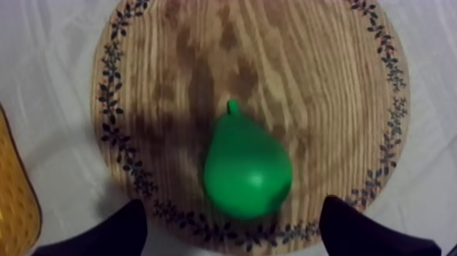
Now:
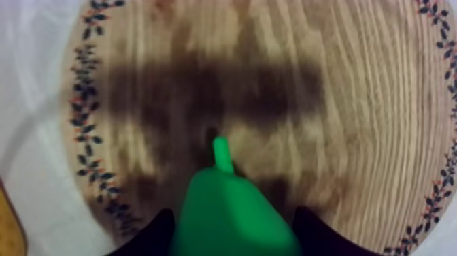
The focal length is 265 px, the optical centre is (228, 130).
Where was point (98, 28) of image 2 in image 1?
[122, 31]
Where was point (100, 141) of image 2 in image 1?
[122, 111]
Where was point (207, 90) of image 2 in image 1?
[202, 71]
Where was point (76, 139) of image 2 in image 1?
[102, 112]
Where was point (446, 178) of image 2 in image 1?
[393, 128]
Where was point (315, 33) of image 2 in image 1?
[275, 29]
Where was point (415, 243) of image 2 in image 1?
[379, 185]
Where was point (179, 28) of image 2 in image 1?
[182, 31]
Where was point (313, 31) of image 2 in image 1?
[273, 28]
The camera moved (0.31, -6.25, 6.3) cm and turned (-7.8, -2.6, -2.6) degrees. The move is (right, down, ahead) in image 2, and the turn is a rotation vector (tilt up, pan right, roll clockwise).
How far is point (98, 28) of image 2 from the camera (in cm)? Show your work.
Match in image 1: (122, 31)
Lens distortion: too large to triangulate
Estimated depth ≈ 16.3 cm
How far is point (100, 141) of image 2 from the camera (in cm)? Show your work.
Match in image 1: (122, 111)
Lens distortion: too large to triangulate
Estimated depth ≈ 17.5 cm
